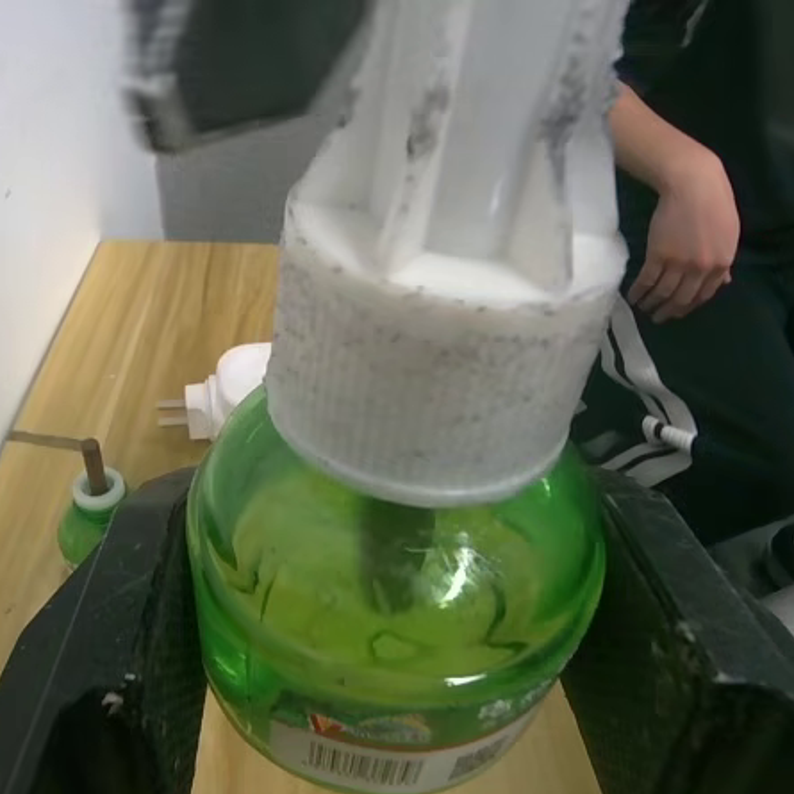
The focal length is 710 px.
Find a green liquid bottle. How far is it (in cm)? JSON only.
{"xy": [384, 641], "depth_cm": 6.1}
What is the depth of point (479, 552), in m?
0.06
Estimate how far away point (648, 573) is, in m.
0.07
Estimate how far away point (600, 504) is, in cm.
7.2
